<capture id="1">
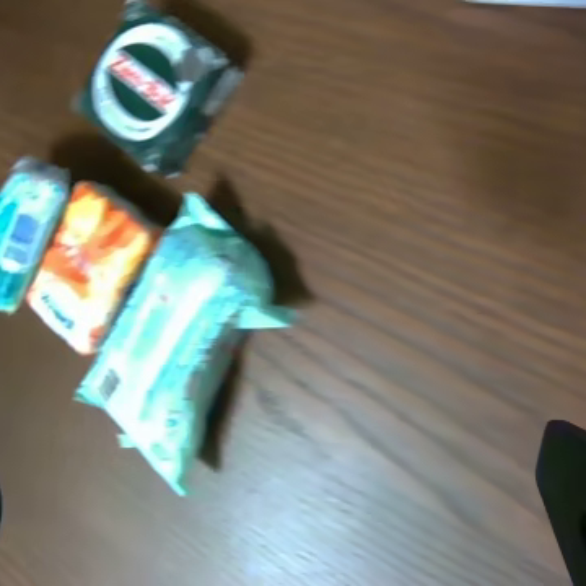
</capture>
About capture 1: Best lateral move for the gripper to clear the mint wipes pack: right.
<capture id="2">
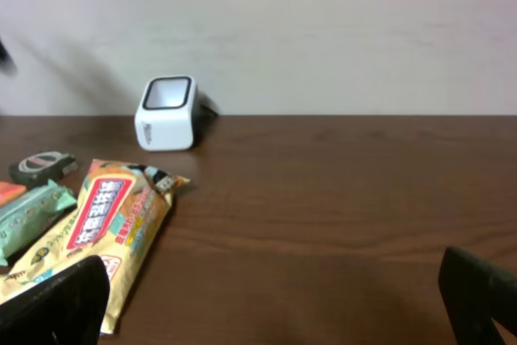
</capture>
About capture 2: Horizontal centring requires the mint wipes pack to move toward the right.
